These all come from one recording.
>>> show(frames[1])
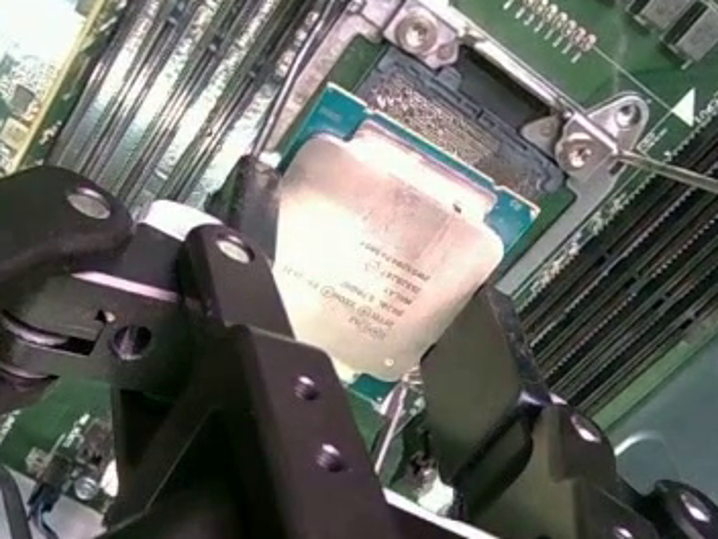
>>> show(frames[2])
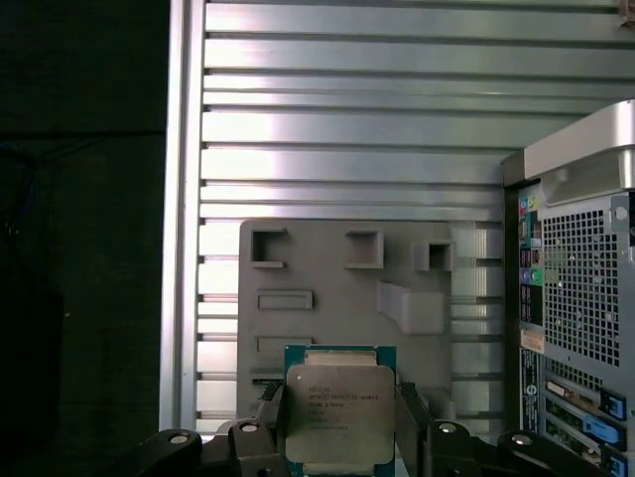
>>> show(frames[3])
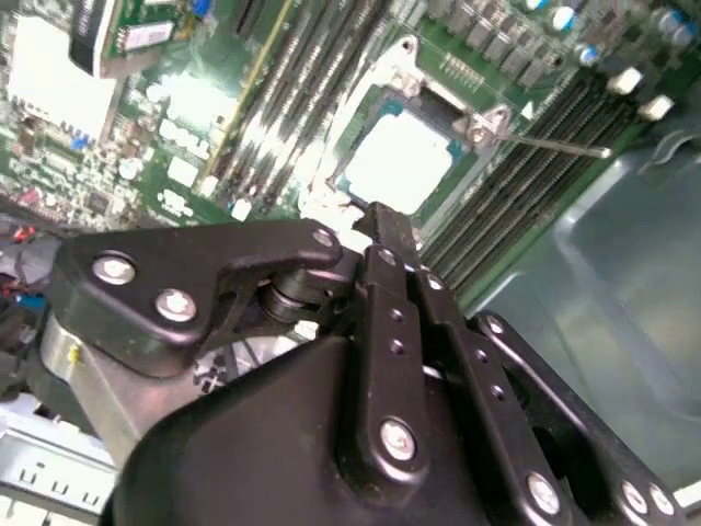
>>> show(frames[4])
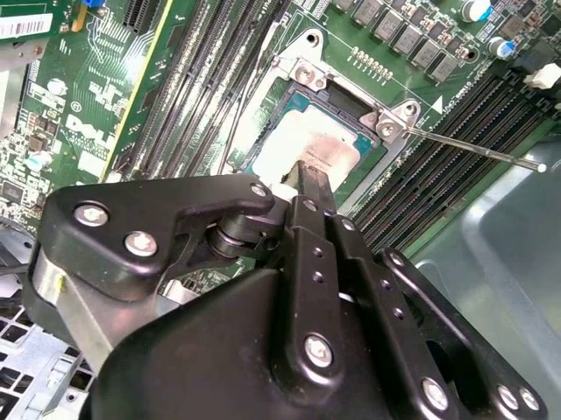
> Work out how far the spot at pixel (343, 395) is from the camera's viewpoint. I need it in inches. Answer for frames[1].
3.6 in
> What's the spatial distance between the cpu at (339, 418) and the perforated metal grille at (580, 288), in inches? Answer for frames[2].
10.1 in
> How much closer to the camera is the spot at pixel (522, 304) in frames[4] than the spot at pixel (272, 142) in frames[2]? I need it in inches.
10.8 in
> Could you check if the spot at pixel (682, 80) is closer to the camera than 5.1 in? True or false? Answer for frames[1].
false
